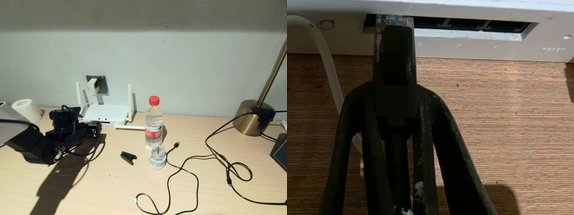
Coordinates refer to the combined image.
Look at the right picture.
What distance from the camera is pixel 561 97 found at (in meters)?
0.167

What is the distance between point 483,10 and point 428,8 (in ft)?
0.052

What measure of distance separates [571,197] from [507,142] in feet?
0.092

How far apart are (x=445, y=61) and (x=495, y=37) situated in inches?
0.92

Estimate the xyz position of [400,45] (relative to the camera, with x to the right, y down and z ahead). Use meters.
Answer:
(-0.008, -0.016, 0.109)

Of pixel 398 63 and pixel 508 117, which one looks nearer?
pixel 398 63

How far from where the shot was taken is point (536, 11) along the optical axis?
0.415 feet

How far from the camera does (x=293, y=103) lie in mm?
135

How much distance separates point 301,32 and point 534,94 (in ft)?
0.292

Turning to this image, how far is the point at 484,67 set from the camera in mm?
163

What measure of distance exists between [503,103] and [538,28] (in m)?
0.032

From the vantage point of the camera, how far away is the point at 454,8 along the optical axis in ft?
0.392

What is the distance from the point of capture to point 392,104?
9.9 centimetres

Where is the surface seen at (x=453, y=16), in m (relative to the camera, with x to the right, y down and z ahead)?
(0.006, -0.026, 0.124)

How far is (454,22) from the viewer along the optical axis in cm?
13.2

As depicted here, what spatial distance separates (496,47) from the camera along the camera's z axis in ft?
0.492

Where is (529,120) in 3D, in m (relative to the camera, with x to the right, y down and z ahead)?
(0.034, 0.005, 0.160)

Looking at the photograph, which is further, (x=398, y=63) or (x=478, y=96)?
(x=478, y=96)

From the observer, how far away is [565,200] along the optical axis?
0.153m
